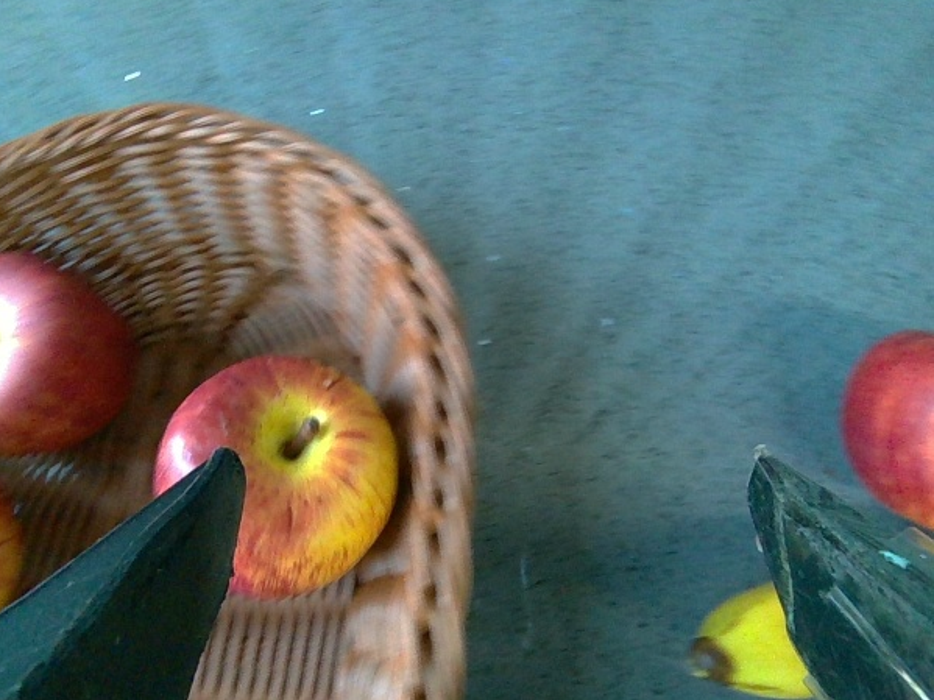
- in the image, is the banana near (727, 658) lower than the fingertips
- yes
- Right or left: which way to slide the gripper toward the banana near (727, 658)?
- right
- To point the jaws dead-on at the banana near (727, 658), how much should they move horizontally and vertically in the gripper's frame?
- right 8.3 centimeters and down 11.4 centimeters
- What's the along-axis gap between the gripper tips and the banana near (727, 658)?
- roughly 4.0 centimeters
